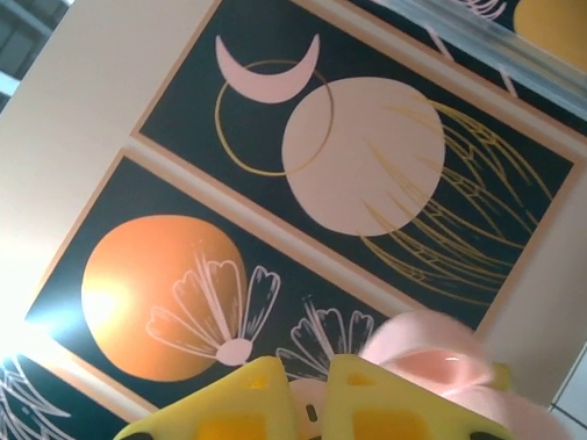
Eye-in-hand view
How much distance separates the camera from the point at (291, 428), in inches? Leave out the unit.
2.5
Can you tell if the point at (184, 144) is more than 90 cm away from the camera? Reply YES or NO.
NO
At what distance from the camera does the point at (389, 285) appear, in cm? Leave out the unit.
70.4
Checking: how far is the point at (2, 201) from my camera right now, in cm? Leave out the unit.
73.8
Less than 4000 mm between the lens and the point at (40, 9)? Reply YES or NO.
YES
